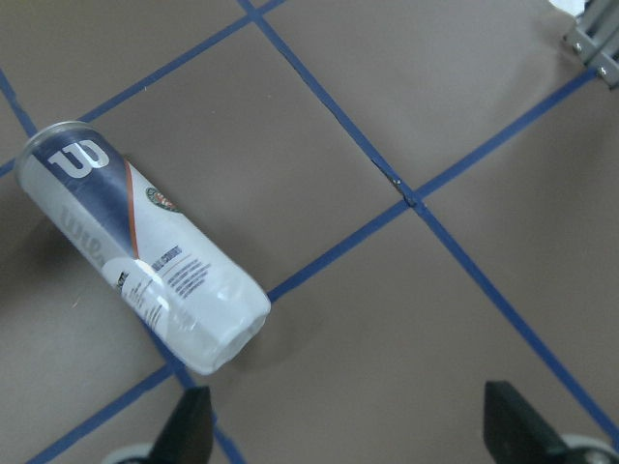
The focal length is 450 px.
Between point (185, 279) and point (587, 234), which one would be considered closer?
point (185, 279)

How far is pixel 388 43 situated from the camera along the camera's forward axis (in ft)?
1.407

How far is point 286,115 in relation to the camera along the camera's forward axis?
1.354 ft

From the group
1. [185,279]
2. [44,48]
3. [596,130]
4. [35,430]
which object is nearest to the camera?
[185,279]

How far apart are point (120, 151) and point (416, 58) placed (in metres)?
0.288

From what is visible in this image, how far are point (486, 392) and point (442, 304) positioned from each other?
22.2cm

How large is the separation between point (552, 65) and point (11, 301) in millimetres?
523

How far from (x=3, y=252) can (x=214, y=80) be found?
24.2cm

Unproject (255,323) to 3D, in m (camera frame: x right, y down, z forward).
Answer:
(-0.037, 0.061, 0.307)

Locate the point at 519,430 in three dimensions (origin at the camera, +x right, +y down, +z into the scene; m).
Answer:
(0.056, 0.053, 0.120)

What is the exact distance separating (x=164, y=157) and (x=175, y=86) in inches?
2.88

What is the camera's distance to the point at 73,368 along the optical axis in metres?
0.359

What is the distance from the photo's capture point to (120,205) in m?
0.316

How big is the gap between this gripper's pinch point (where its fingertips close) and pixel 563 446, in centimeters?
7.1

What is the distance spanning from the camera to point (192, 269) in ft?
0.987

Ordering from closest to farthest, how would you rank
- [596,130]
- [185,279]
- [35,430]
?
[185,279]
[35,430]
[596,130]

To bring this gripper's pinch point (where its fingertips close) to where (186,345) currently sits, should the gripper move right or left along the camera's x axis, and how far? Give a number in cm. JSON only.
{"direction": "left", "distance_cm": 9.5}

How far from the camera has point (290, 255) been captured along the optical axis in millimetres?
377

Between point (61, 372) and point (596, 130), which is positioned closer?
point (61, 372)

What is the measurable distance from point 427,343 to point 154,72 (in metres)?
0.350

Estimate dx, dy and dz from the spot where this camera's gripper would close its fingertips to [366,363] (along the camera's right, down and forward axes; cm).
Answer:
(3.1, 4.4, 19.1)

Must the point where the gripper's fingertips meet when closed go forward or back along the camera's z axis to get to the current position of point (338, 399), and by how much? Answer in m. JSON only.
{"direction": "forward", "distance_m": 0.185}

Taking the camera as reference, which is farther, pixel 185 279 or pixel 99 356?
pixel 99 356

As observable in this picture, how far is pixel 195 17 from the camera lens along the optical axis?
44.6 centimetres

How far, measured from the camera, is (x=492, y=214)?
37.9 centimetres

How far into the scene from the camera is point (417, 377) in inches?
13.66

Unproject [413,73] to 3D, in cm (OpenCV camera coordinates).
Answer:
(9.6, -14.9, 41.8)
